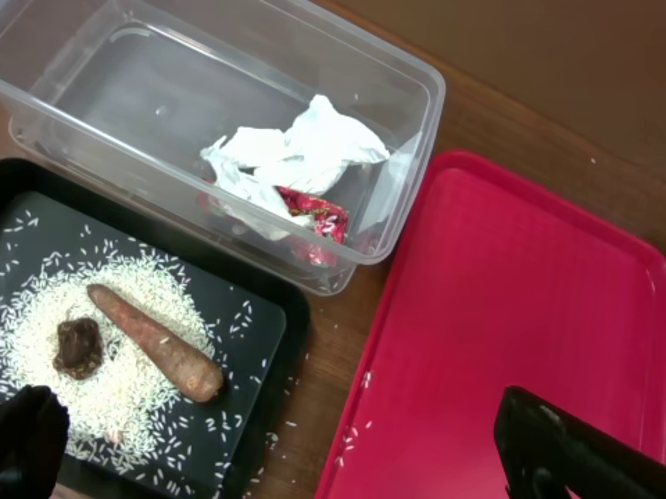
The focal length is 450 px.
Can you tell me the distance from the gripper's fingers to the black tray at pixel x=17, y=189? ~350 mm
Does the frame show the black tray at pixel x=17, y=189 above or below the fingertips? above
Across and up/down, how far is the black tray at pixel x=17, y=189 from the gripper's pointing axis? left by 213 mm, then down by 42 mm
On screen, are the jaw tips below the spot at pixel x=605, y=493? no
